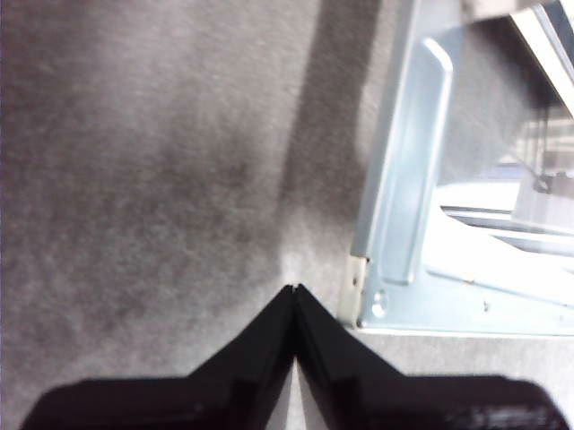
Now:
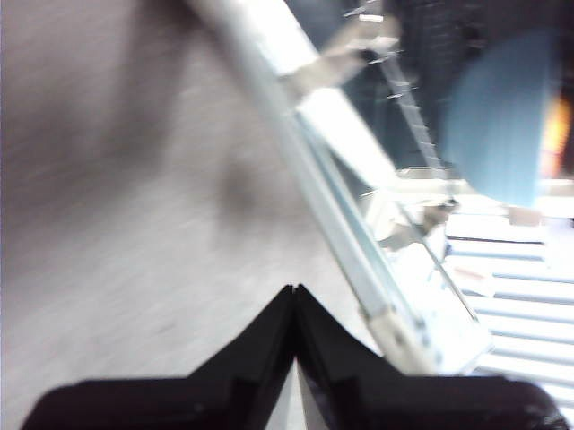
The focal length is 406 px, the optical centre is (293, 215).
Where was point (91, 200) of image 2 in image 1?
[332, 104]
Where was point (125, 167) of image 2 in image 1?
[360, 74]
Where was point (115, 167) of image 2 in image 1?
[353, 71]
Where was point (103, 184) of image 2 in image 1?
[342, 89]
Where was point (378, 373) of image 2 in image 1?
on the gripper
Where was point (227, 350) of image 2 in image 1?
on the gripper
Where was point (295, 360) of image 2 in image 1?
on the gripper
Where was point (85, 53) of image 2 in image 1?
out of view
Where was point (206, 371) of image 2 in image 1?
on the gripper
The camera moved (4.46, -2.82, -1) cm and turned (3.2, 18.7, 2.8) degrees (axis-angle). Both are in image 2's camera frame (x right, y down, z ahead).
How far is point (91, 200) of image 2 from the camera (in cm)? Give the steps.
Same point in image 1: (332, 104)
Lens distortion: small
With the camera's turn undone = (332, 104) rotated by (-3.2, -18.7, -2.8) degrees = (193, 127)
Disparity in x = 193 - 91 = 102 px
Pixels from centre = 193 - 293 = -100 px
Depth = (focal length · move right - pixels from centre · move ahead) / disparity = (406 · 4.46 - (-100) · (-1)) / 102 = (1810.76 - 100) / 102 = 1710.76 / 102 = 16.8 cm
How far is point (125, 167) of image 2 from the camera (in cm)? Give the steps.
Same point in image 1: (360, 74)
Lens distortion: small
With the camera's turn undone = (360, 74) rotated by (-3.2, -18.7, -2.8) degrees = (220, 99)
Disparity in x = 220 - 125 = 95 px
Pixels from centre = 220 - 293 = -73 px
Depth = (focal length · move right - pixels from centre · move ahead) / disparity = (406 · 4.46 - (-73) · (-1)) / 95 = (1810.76 - 73) / 95 = 1737.76 / 95 = 18.3 cm
